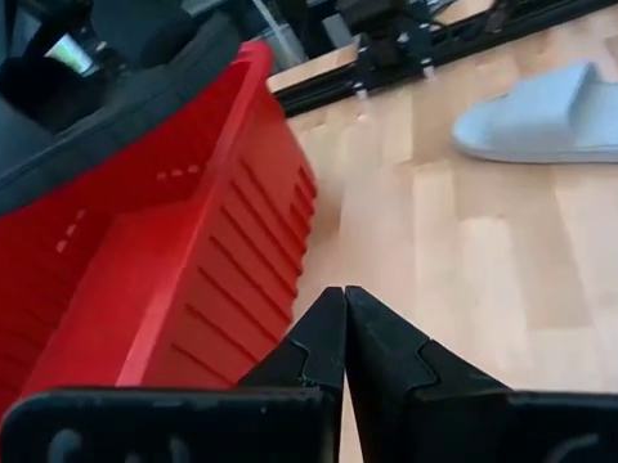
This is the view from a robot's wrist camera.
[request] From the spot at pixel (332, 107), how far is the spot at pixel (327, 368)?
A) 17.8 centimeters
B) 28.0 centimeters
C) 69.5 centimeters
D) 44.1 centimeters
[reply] C)
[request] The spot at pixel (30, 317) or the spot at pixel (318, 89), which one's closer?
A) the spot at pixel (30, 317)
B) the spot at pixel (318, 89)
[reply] A)
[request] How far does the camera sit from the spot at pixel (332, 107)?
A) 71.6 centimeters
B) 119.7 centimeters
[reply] A)
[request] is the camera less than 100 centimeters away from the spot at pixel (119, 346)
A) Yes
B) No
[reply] A)
